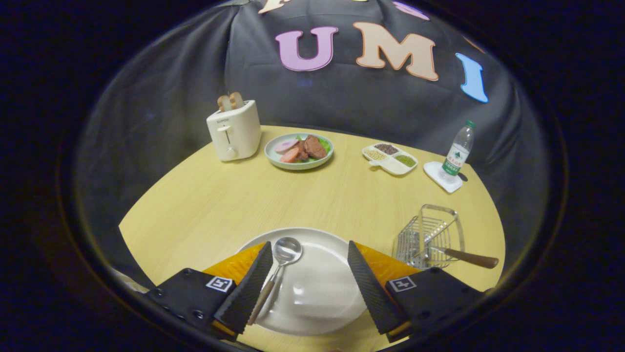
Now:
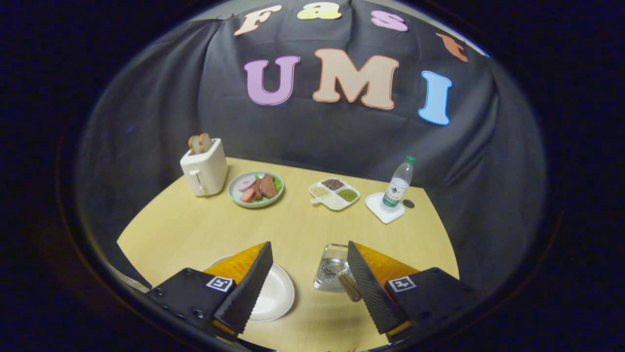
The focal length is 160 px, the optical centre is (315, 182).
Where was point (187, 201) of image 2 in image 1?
[212, 169]
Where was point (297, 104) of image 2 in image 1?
[338, 70]
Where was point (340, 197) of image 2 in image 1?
[398, 162]
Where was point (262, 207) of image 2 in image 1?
[310, 169]
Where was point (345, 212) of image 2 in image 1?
[407, 178]
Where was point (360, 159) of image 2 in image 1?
[409, 128]
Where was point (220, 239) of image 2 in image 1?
[255, 208]
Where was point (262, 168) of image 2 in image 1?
[302, 131]
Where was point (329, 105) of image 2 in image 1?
[373, 72]
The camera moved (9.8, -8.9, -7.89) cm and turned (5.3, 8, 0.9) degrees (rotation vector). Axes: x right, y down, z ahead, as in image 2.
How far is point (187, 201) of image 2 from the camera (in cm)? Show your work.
Match in image 1: (212, 169)
Lens distortion: too large to triangulate
Depth by eye ≈ 46.8 cm
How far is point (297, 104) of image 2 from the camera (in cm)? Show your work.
Match in image 1: (338, 70)
Lens distortion: too large to triangulate
Depth by eye ≈ 58.4 cm
